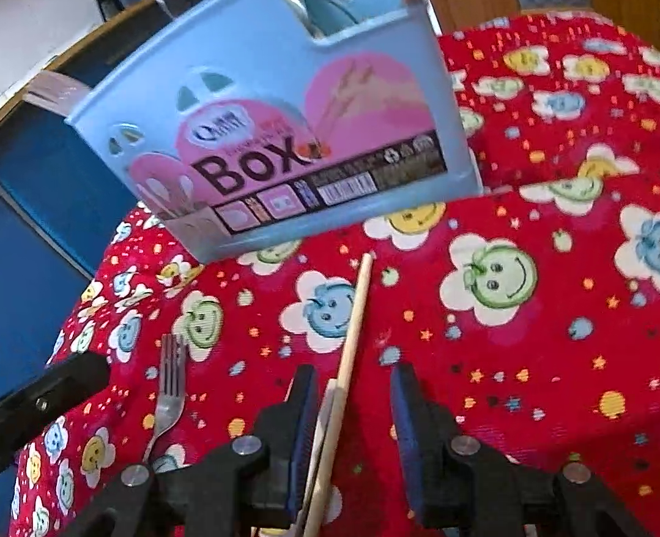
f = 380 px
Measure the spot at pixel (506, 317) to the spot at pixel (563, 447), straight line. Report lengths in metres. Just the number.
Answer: 0.053
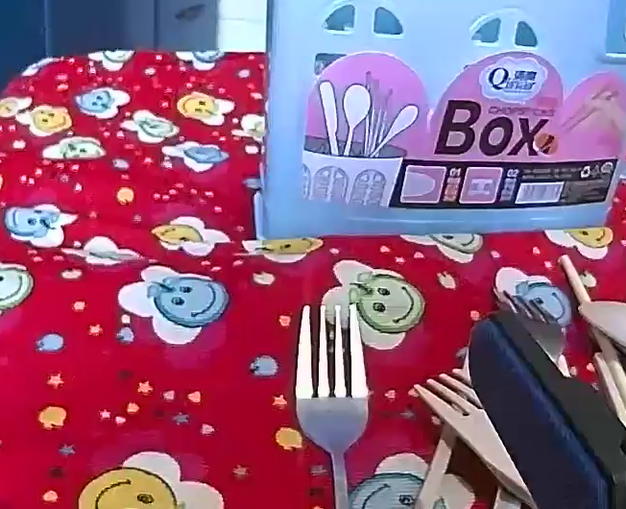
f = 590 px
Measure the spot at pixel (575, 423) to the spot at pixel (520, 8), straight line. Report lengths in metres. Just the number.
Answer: 0.187
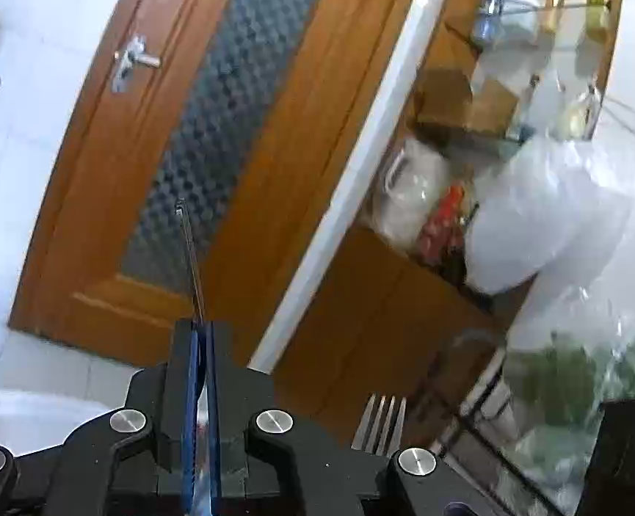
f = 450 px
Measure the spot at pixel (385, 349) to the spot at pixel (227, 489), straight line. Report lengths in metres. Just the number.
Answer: 1.079
